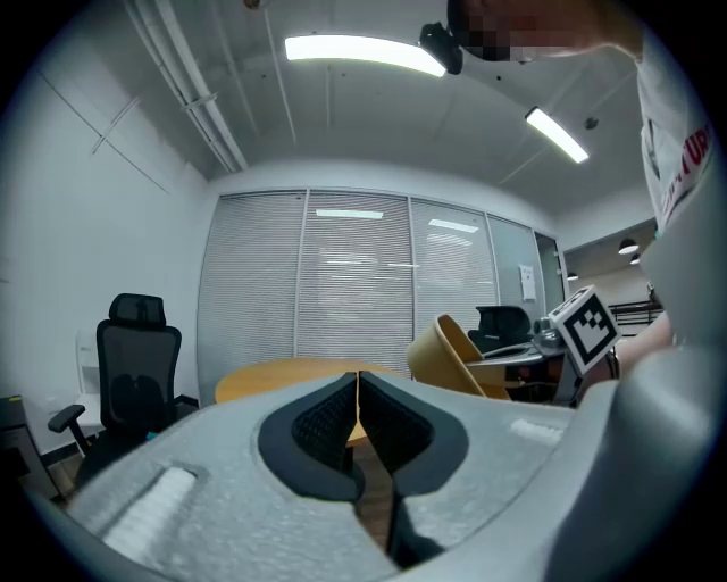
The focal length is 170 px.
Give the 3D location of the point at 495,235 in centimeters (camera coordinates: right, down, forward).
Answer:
(172.9, -69.2, 184.3)

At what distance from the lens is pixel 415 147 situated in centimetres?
189.3

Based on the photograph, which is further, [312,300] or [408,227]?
[408,227]

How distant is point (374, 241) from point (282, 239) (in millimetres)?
900

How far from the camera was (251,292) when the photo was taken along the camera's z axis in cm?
143.6

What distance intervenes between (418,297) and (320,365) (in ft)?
3.49

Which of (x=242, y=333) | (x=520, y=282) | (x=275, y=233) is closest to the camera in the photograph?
(x=242, y=333)

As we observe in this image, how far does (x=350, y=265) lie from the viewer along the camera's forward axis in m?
1.58

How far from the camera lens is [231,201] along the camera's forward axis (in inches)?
60.30

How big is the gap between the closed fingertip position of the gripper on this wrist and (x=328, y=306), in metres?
1.43

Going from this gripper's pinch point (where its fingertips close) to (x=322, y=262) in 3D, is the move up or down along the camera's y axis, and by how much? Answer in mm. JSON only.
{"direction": "up", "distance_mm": 305}

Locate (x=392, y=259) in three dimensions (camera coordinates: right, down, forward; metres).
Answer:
(0.290, -0.285, 1.633)

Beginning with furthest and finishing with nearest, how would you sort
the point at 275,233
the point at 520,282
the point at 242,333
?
1. the point at 520,282
2. the point at 275,233
3. the point at 242,333

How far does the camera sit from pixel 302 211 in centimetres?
160.7

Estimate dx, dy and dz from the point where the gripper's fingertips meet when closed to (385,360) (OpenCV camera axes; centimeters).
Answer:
(20.3, 60.5, 138.0)

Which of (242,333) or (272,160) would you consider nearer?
(242,333)

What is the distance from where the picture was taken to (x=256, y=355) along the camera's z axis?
1.36m

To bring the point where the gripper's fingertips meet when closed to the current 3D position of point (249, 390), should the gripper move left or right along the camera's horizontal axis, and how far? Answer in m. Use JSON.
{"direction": "left", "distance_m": 0.519}

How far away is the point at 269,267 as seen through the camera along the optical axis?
1.49 m

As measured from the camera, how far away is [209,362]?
1.28m

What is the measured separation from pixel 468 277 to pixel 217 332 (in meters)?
2.64

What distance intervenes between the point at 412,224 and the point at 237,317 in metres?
1.97

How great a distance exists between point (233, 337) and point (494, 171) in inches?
163.64

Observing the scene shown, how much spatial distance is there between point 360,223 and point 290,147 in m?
1.43

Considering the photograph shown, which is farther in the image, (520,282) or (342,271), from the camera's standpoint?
(520,282)

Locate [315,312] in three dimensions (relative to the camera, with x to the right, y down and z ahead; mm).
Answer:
(-420, 205, 1483)

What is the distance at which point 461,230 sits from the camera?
178.3 cm
